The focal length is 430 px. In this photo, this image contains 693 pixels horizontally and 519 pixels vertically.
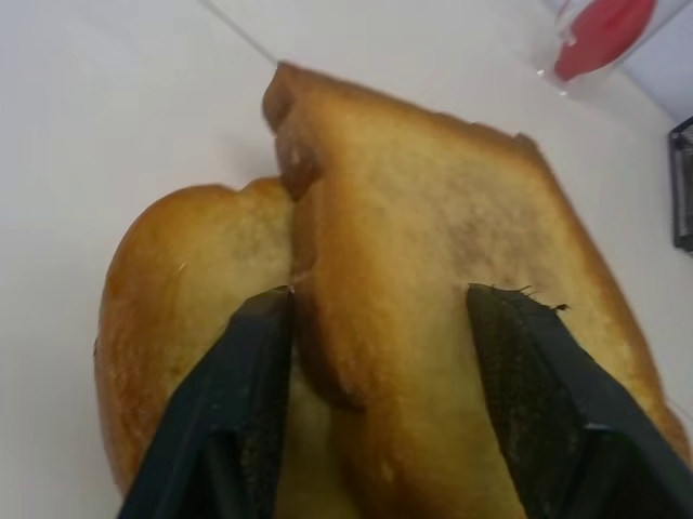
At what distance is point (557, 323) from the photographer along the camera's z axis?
0.265 feet

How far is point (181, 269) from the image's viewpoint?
9.7cm

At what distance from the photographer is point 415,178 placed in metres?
0.125

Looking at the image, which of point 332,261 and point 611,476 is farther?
point 332,261

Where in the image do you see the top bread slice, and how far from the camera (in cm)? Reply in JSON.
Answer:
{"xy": [454, 270], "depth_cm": 11.2}

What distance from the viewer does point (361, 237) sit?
0.103 m

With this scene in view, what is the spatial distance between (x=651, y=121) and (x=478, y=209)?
0.460 meters

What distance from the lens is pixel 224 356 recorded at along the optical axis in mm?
73

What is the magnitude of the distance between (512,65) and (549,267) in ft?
0.965

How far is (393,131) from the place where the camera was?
0.132 metres

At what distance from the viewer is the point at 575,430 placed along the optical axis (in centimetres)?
6.1

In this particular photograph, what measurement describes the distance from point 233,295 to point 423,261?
0.155ft

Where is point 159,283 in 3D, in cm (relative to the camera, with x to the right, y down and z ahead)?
(-4.1, 0.5, 9.5)

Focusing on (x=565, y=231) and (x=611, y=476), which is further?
(x=565, y=231)

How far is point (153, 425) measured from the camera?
0.080m

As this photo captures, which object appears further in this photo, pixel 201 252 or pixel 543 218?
pixel 543 218

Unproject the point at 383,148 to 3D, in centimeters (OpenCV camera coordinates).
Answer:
(1.1, -3.3, 12.5)

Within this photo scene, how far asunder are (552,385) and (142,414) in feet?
0.241
